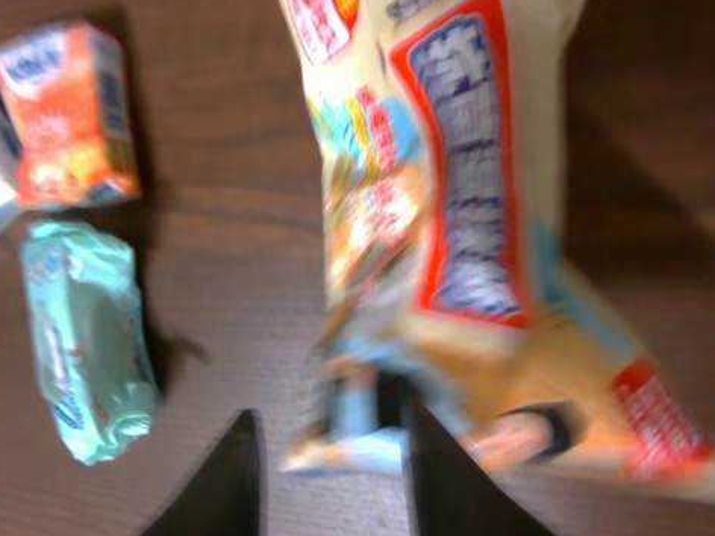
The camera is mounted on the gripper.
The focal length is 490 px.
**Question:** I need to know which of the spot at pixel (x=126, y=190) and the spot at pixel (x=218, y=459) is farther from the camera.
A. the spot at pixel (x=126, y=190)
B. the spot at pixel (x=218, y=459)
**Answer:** A.

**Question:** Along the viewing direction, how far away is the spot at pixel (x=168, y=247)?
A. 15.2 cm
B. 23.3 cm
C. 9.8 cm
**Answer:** B.

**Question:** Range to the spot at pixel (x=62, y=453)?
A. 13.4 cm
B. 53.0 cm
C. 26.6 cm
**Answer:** C.

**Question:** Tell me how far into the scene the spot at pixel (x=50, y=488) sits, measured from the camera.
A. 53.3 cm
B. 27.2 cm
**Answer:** B.

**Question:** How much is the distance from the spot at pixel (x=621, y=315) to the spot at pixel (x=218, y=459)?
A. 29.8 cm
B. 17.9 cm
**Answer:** B.

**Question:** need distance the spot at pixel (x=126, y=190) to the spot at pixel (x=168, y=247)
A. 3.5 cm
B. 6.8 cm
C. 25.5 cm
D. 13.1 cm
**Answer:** A.

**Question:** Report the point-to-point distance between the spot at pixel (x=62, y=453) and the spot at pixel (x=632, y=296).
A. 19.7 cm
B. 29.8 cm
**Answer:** B.

